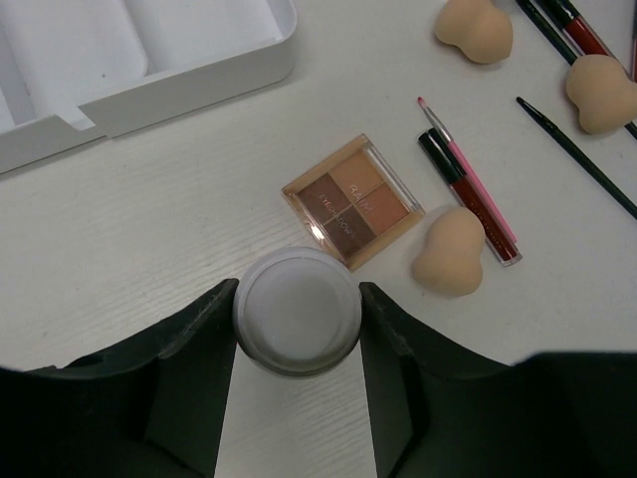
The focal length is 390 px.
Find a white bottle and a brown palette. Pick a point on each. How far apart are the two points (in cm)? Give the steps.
White bottle: at (299, 311), depth ≈ 12.4 cm
Brown palette: at (352, 200), depth ≈ 24.8 cm
Gap across the image ≈ 5.7 cm
Depth gap = 24.8 - 12.4 = 12.4 cm
Total distance = √(gap across the image² + depth gap²) = √(5.7² + 12.4²) = 13.6 cm
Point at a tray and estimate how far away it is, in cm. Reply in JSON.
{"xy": [149, 85], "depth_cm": 21.2}
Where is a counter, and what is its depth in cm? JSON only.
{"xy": [149, 219], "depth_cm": 23.9}
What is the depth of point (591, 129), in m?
0.264
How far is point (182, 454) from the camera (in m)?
0.082
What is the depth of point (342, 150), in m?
0.251
